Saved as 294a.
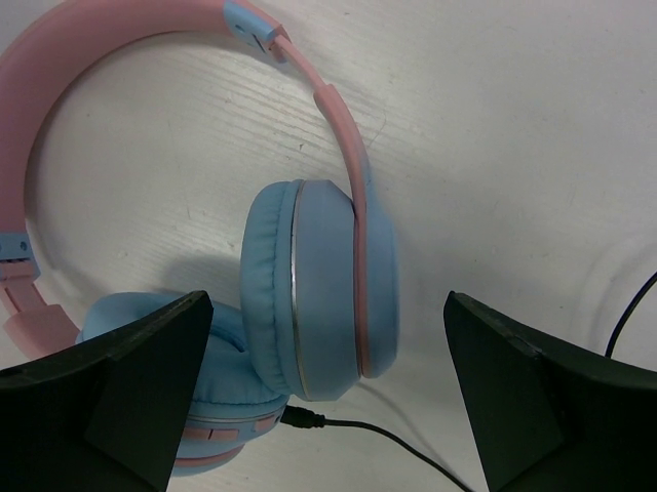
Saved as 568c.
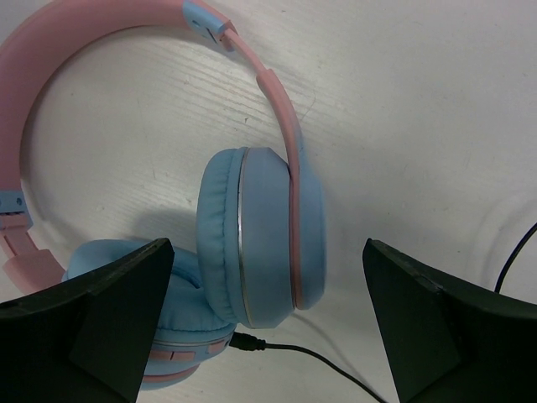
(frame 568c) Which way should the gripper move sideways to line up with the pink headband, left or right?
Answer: Left.
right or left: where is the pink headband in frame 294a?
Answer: Left.
